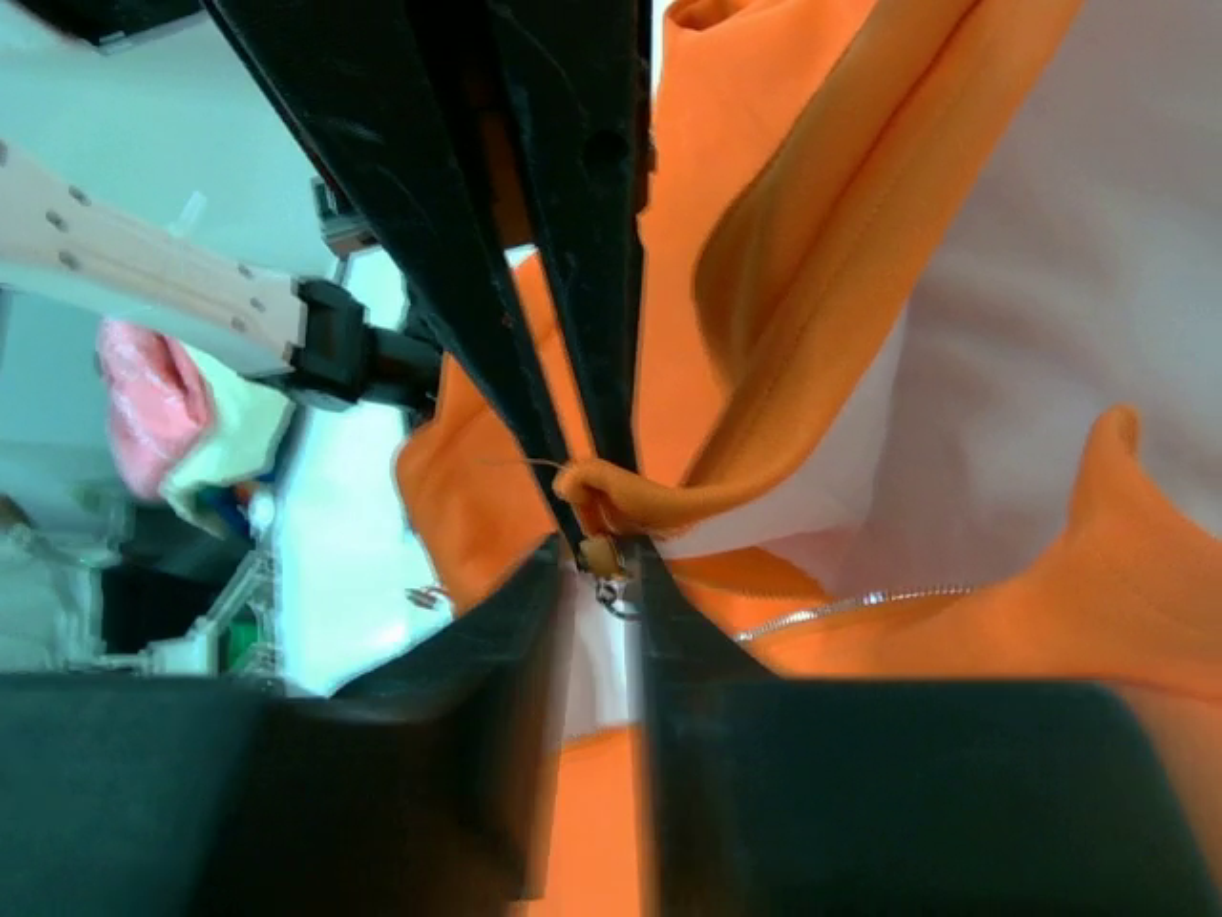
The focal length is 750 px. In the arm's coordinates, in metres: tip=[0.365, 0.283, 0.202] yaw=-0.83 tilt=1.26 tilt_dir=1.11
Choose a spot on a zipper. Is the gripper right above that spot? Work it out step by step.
Zipper: pixel (841, 608)
Spot straight below the gripper: (991, 583)
Error right in the image ≈ -0.058 m
Error up in the image ≈ -0.008 m
Image right, in the arm's axes = (cos(yaw), sin(yaw)) = (cos(-0.83), sin(-0.83)) = (0.675, -0.738)
Image up, in the arm's axes = (-sin(yaw), cos(yaw)) = (0.738, 0.675)
Move = error right × image right + error up × image up = -0.058 × (0.675, -0.738) + (-0.008) × (0.738, 0.675) = (-0.045, 0.037) m
Target = tip + move = (0.365, 0.283) + (-0.045, 0.037) = (0.320, 0.320) m
Length of the move = √((-0.045)² + 0.037²) = 0.058 m
Lined up (within 0.02 m)? 0.058 ≥ 0.02, so no
